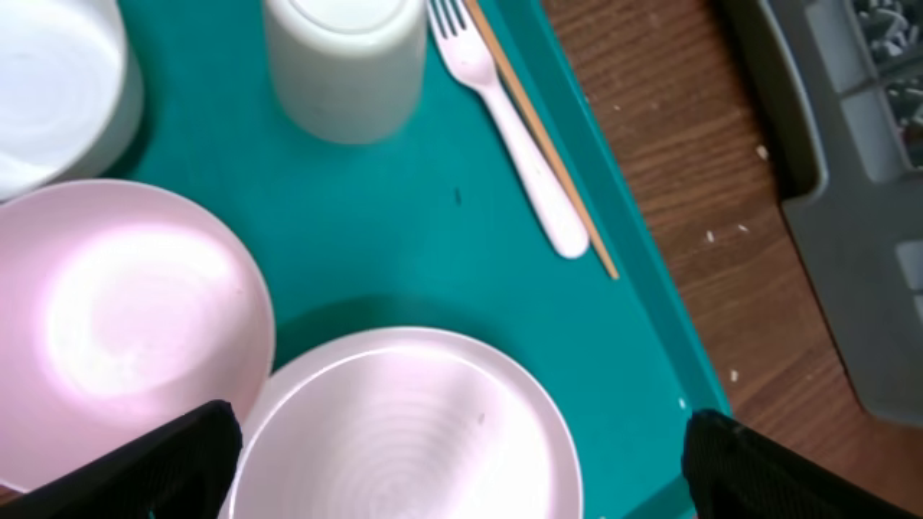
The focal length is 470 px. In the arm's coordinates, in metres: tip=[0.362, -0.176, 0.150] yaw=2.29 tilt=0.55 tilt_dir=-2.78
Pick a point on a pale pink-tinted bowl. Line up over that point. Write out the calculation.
Pale pink-tinted bowl: pixel (139, 330)
Where the gripper would land: (401, 342)
Error right in the image ≈ -0.121 m
Error up in the image ≈ 0.006 m
Image right, in the arm's axes = (cos(yaw), sin(yaw)) = (cos(2.29), sin(2.29)) = (-0.659, 0.752)
Image up, in the arm's axes = (-sin(yaw), cos(yaw)) = (-0.752, -0.659)
Move = error right × image right + error up × image up = -0.121 × (-0.659, 0.752) + 0.006 × (-0.752, -0.659) = (0.075, -0.095) m
Goal = tip + move = (0.362, -0.176) + (0.075, -0.095) = (0.437, -0.271) m
Length of the move = √(0.075² + (-0.095)²) = 0.121 m
Lined up before the move (within 0.02 m)? 0.121 ≥ 0.02, so no
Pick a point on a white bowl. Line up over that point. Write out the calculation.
White bowl: pixel (72, 88)
Where the gripper would land: (401, 342)
Error right in the image ≈ -0.152 m
Error up in the image ≈ 0.117 m
Image right, in the arm's axes = (cos(yaw), sin(yaw)) = (cos(2.29), sin(2.29)) = (-0.659, 0.752)
Image up, in the arm's axes = (-sin(yaw), cos(yaw)) = (-0.752, -0.659)
Move = error right × image right + error up × image up = -0.152 × (-0.659, 0.752) + 0.117 × (-0.752, -0.659) = (0.012, -0.191) m
Goal = tip + move = (0.362, -0.176) + (0.012, -0.191) = (0.374, -0.367) m
Length of the move = √(0.012² + (-0.191)²) = 0.191 m
Lined up before the move (within 0.02 m)? 0.191 ≥ 0.02, so no
